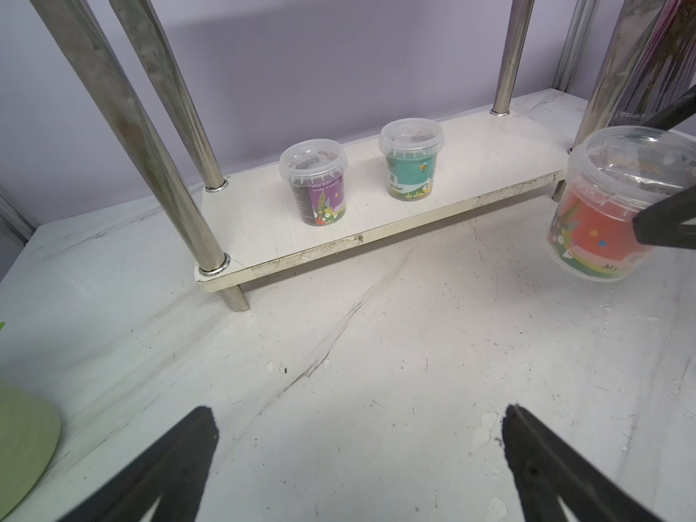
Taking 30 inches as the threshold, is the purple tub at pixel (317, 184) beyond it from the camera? no
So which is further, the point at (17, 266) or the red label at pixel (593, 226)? The point at (17, 266), by depth.
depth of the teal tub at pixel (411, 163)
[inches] It's roughly 11.8 inches from the lens.
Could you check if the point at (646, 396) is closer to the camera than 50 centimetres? yes
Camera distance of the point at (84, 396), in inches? Its depth is about 11.7 inches.
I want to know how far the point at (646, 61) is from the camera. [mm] Approximately 451 millimetres.
